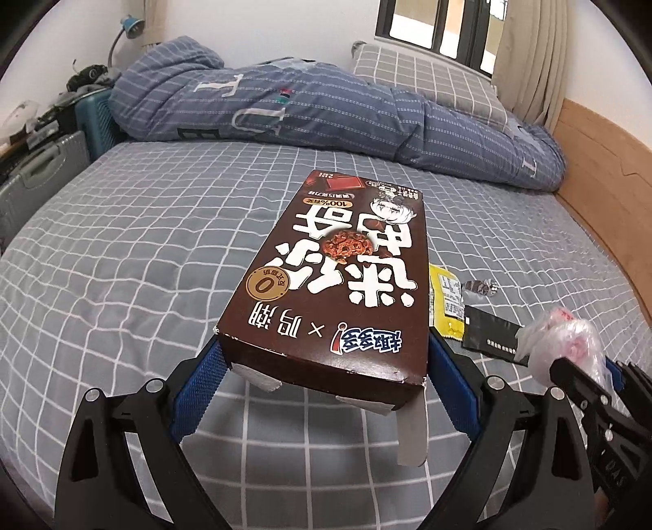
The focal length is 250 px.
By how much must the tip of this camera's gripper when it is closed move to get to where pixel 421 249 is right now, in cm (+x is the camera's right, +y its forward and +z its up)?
(5.7, 0.6, 4.6)

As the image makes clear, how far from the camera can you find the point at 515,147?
0.635m

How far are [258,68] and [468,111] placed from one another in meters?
0.707

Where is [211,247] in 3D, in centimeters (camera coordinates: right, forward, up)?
(-14.4, 30.0, 2.7)

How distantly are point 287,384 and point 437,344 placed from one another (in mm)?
142

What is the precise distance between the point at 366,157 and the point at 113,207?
642mm

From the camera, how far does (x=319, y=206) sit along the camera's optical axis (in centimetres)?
15.6

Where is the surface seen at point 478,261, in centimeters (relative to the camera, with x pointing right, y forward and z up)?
(26.0, 36.4, 1.2)

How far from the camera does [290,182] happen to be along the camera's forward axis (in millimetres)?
476

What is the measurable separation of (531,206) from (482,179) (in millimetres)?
257

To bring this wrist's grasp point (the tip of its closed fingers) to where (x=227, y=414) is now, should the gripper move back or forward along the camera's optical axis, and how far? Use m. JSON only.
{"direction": "forward", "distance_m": 0.031}

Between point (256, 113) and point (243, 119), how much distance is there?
1.70 inches

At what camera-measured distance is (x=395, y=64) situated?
0.687m

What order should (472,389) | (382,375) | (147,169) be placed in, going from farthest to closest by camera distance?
(147,169) > (382,375) > (472,389)

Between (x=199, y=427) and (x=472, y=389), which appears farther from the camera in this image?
(x=199, y=427)

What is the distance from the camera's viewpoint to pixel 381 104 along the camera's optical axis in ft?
1.833

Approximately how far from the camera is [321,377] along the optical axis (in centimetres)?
9.5

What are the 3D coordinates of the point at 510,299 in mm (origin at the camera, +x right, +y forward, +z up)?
(284, 302, -47)

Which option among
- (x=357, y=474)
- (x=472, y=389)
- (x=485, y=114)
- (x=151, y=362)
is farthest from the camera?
(x=485, y=114)

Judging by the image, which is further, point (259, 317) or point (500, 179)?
point (500, 179)

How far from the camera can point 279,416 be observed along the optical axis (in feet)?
0.569

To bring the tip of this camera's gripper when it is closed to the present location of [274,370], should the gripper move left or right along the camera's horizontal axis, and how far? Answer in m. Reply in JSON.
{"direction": "left", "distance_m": 0.021}

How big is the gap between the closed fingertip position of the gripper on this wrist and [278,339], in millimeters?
39

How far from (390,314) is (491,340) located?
22.5 cm

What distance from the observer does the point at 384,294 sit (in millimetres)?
114

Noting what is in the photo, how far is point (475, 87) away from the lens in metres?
0.658

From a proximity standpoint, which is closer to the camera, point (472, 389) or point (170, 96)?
point (472, 389)
